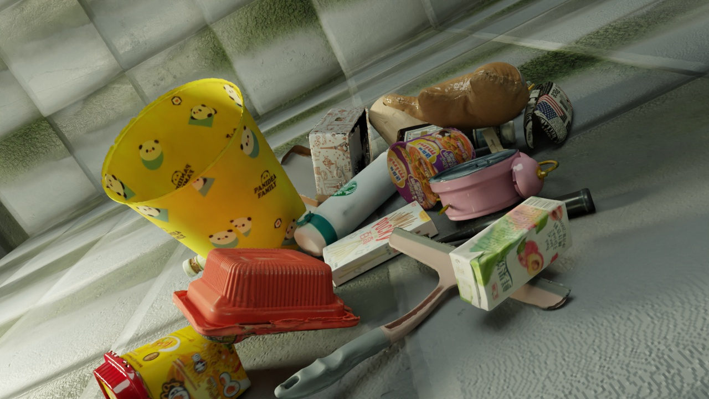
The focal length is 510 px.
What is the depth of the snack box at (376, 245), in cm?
70.6
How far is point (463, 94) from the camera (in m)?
0.74
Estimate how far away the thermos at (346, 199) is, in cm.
82.0
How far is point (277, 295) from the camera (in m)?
0.54
